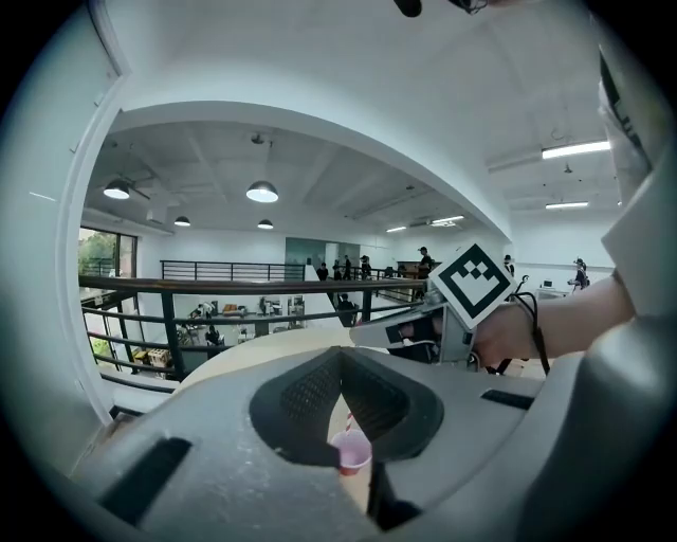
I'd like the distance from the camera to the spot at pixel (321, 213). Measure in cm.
672 cm
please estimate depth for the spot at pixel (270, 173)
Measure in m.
3.91 m
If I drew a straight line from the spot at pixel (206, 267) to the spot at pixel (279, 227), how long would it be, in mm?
3362 mm
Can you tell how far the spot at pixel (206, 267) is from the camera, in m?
5.18 m
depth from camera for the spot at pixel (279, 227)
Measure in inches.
247 in
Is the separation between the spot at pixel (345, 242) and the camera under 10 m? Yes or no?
yes
